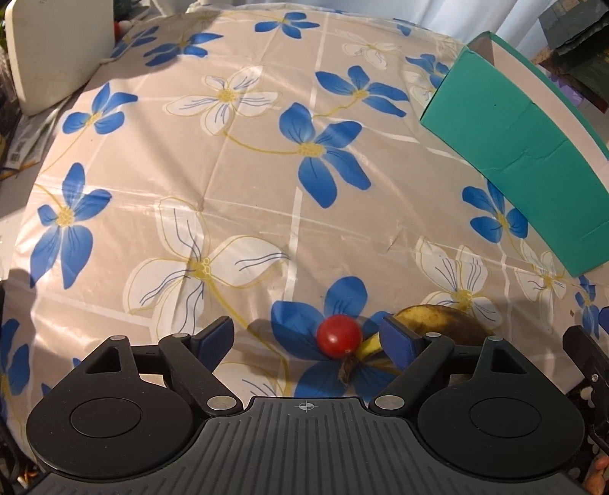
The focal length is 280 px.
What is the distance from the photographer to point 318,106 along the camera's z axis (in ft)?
0.833

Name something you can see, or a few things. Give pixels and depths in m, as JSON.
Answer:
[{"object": "tablecloth", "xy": [244, 160], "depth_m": 0.218}]

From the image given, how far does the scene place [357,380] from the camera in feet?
0.554

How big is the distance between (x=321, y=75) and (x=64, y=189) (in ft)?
0.955

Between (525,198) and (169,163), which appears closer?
(169,163)

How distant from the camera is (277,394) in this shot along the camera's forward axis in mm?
159

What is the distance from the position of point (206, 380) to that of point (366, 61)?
0.388 metres

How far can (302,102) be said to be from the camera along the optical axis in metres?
0.253

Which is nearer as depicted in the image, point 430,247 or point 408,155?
point 430,247

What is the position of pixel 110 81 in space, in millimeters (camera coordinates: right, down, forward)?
(-236, -207, 239)

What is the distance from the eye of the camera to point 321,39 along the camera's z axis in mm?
316

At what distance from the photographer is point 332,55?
30.1 cm

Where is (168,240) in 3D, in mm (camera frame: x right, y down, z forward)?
(-96, -8, 184)

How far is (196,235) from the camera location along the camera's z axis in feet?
0.618

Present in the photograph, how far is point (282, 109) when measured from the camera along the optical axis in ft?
0.806

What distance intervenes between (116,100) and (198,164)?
0.502 feet

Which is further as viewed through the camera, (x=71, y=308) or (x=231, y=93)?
(x=231, y=93)

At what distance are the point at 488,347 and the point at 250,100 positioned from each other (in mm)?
270
